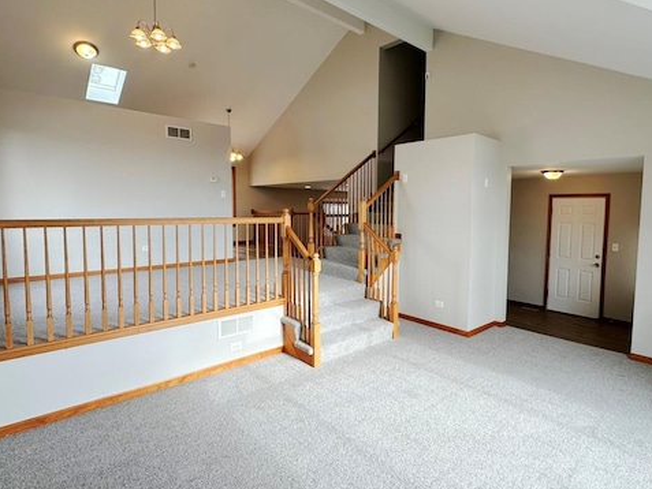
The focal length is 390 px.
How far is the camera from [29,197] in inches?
233

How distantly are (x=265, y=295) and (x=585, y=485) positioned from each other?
10.8 ft

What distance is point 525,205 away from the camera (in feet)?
22.1

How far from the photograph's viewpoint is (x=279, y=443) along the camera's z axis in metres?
2.75

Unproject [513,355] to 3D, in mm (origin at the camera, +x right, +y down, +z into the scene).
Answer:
(2098, 1241, 4224)

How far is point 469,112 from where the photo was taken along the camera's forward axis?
211 inches

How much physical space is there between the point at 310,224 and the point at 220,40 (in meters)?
4.01

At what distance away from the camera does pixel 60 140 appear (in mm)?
6037

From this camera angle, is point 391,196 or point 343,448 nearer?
point 343,448

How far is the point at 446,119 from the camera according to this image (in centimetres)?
567

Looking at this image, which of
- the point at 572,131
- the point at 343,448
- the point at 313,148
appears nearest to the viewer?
the point at 343,448

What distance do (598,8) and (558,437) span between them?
2.89 metres

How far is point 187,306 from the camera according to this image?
4266 millimetres

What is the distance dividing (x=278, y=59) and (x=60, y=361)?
6419mm

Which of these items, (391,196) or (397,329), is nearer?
(397,329)

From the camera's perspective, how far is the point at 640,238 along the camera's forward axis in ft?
12.8

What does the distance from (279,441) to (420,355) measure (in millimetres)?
2002

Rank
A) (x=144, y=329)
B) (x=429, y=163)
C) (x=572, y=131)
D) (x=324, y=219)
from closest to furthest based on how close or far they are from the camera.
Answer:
(x=144, y=329), (x=572, y=131), (x=429, y=163), (x=324, y=219)

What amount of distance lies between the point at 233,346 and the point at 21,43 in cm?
544

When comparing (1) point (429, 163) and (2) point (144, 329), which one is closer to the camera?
(2) point (144, 329)

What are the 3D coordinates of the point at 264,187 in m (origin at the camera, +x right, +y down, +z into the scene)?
(-1.61, -1.54, 10.75)

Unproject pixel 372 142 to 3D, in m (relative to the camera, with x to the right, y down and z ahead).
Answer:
(0.87, -1.87, 7.11)

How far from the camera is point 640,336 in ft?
13.0
